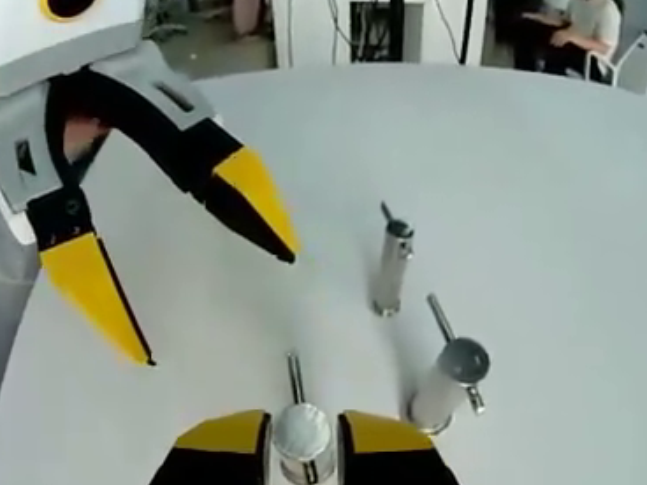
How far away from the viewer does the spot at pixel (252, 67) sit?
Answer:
2.647m
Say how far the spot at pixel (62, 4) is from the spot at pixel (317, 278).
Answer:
0.202m
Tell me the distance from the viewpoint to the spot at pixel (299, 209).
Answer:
0.278m
